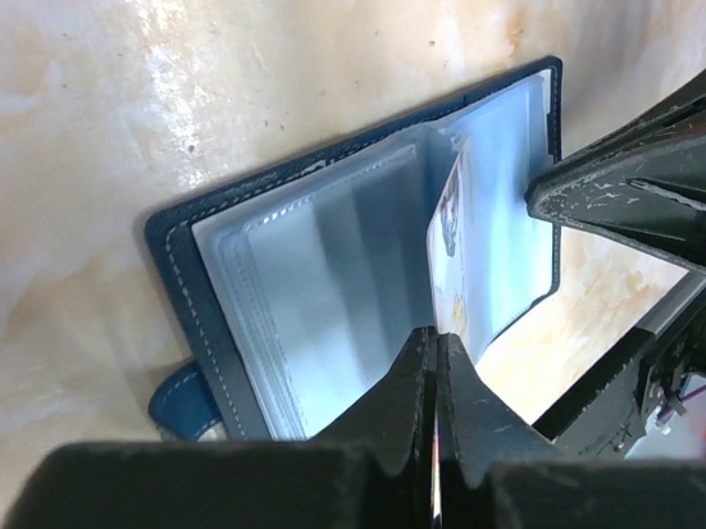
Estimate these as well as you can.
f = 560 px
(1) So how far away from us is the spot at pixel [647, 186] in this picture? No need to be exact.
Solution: 18cm
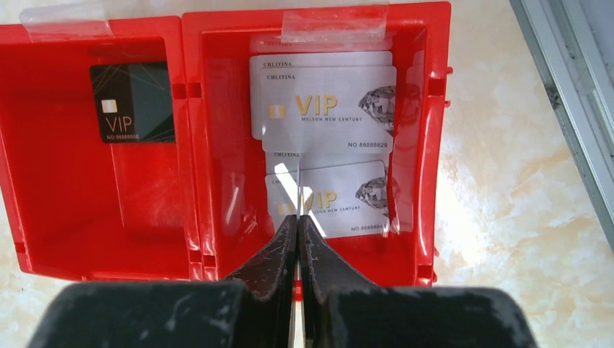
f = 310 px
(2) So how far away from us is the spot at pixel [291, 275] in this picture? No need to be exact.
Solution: 8cm
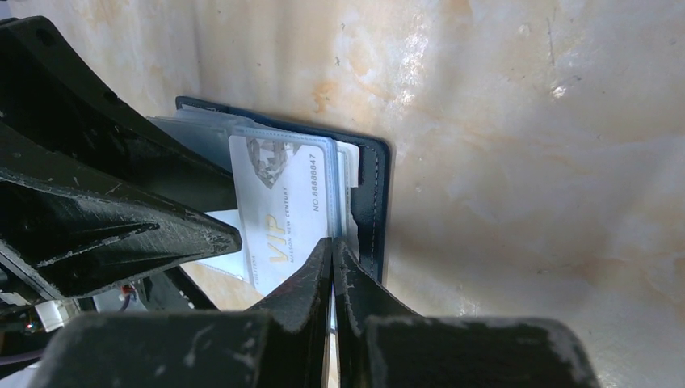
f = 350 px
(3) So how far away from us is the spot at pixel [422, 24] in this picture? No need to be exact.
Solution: 10cm
